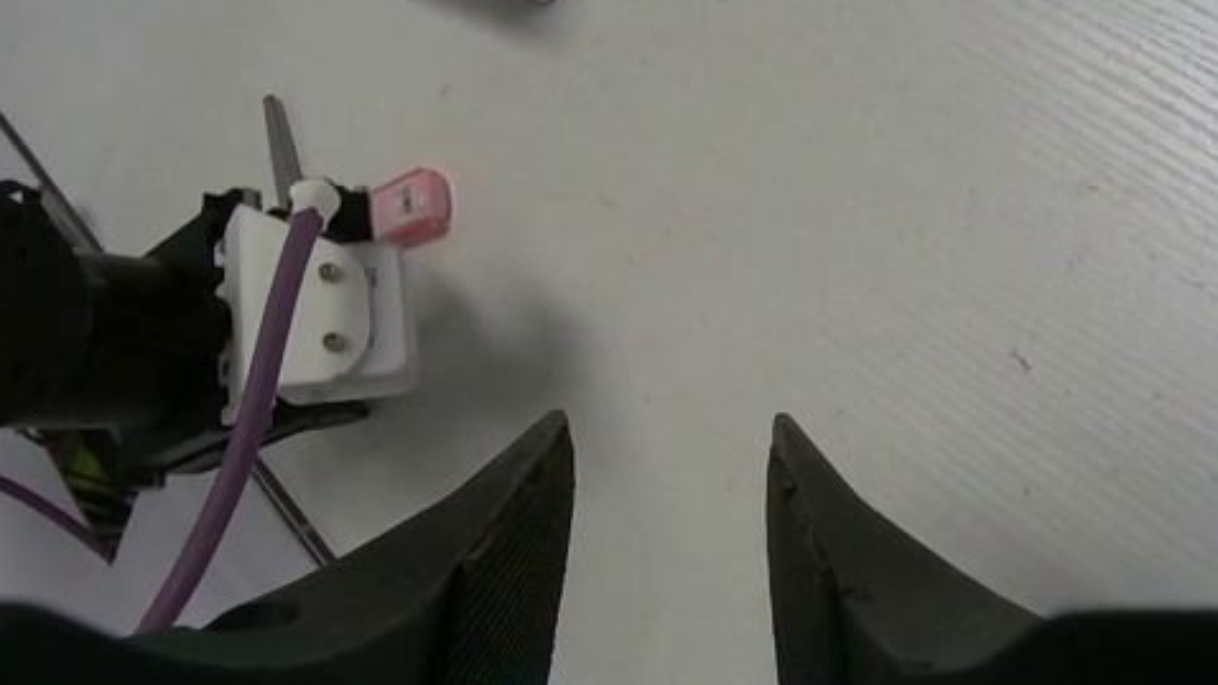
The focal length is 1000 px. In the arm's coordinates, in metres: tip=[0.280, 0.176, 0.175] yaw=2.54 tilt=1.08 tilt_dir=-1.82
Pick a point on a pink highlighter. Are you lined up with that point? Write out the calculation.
Pink highlighter: at (414, 204)
Spot straight below the gripper: (1003, 423)
Offset right in the image ~ -0.234 m
Offset up in the image ~ 0.085 m
Image right, in the arm's axes = (cos(yaw), sin(yaw)) = (cos(2.54), sin(2.54)) = (-0.824, 0.566)
Image up, in the arm's axes = (-sin(yaw), cos(yaw)) = (-0.566, -0.824)
Move = offset right * image right + offset up * image up = -0.234 * (-0.824, 0.566) + 0.085 * (-0.566, -0.824) = (0.145, -0.202) m
New position = tip + move = (0.280, 0.176) + (0.145, -0.202) = (0.425, -0.026) m
Distance to move = sqrt(0.145**2 + (-0.202)**2) = 0.249 m
Lined up (within 0.02 m)? 0.249 >= 0.02, so no
